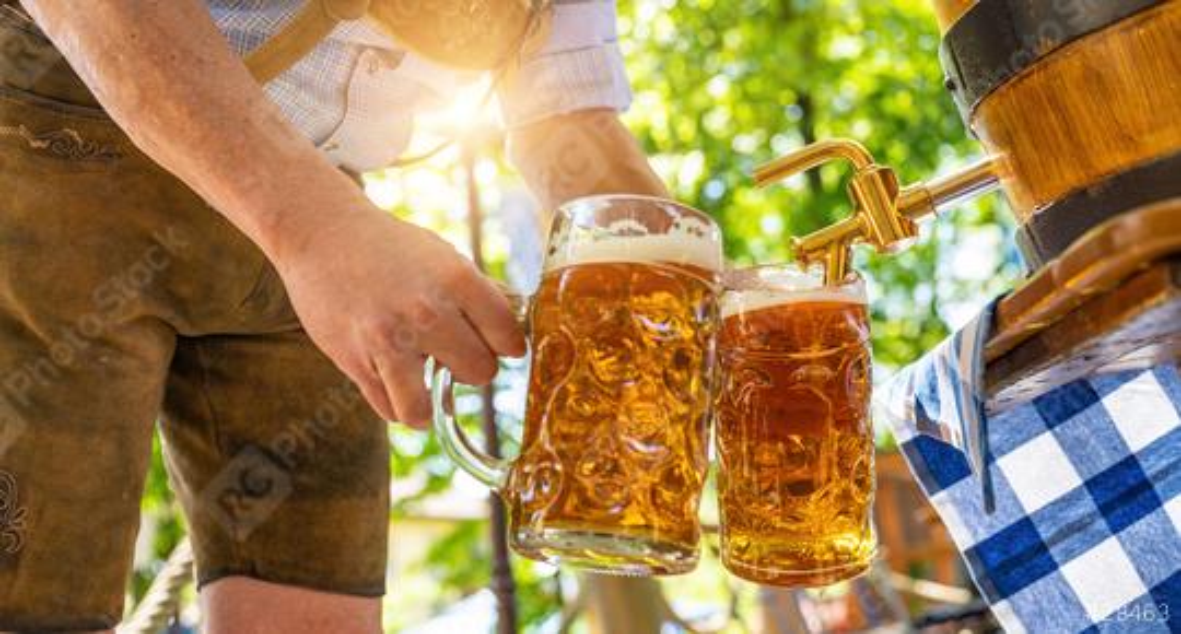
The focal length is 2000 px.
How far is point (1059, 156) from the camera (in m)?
1.083
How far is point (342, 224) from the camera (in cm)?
107.1
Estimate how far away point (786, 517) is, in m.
1.141
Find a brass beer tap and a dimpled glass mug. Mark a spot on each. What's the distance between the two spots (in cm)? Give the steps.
Brass beer tap: at (873, 202), depth ≈ 113.7 cm
Dimpled glass mug: at (611, 390), depth ≈ 106.1 cm
Difference in the image plane ≈ 18.3 cm
Depth difference = 113.7 − 106.1 = 7.6 cm
Straight-line distance = √(difference in the image plane² + depth difference²) = √(18.3² + 7.6²) = 19.8 cm
